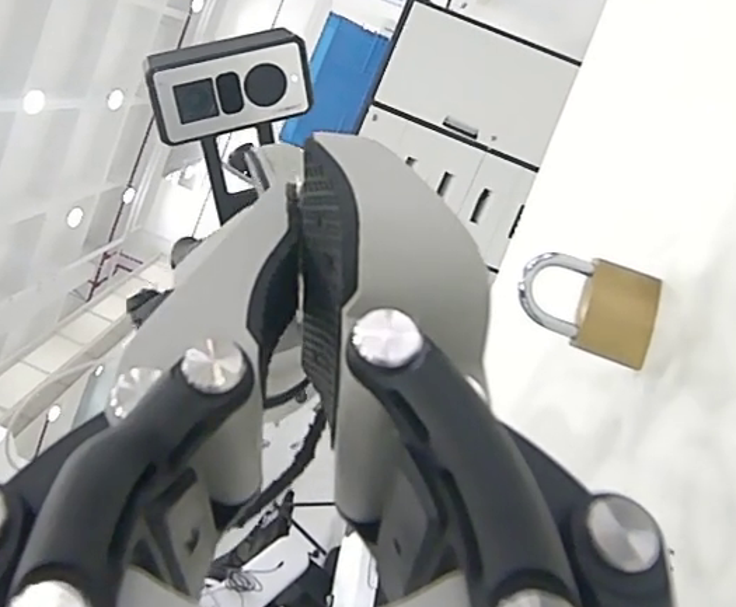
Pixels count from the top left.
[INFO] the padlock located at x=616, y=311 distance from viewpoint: 33cm
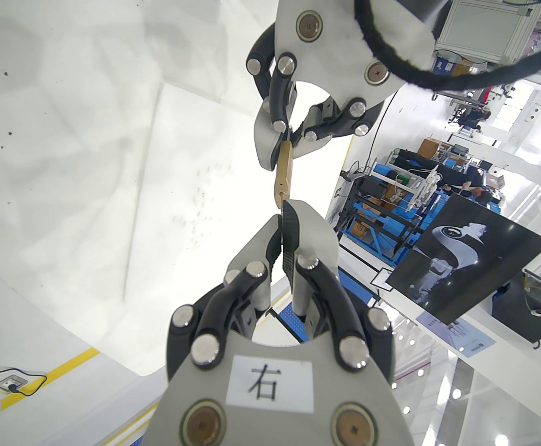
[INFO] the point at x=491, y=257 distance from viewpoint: 166cm
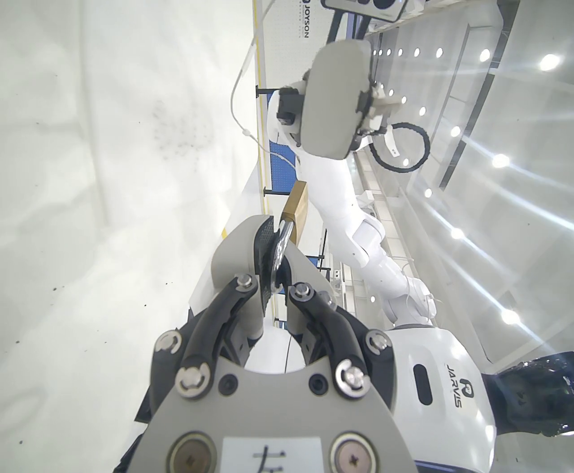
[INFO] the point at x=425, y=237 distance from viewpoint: 676cm
